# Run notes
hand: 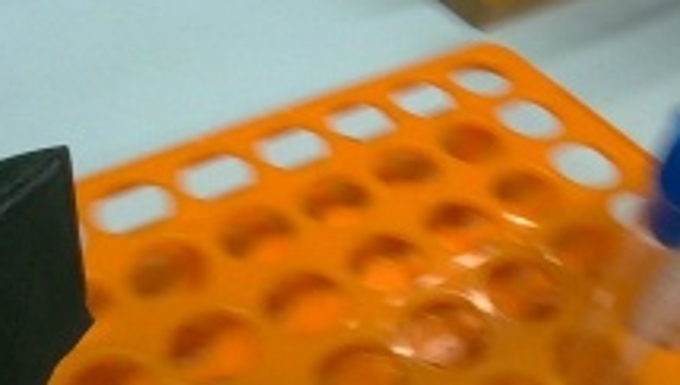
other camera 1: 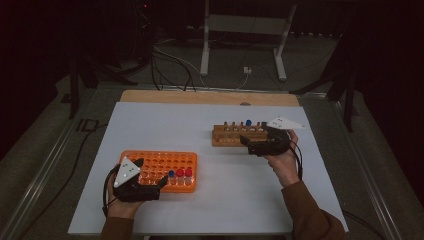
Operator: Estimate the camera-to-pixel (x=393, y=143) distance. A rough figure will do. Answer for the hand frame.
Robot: approx. 19 cm
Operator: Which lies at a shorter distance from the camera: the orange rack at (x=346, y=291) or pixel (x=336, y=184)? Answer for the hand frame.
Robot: the orange rack at (x=346, y=291)
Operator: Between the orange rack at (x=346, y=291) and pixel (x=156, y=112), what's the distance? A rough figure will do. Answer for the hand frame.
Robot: approx. 15 cm
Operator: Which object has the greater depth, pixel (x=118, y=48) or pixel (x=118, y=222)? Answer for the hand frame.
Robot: pixel (x=118, y=48)
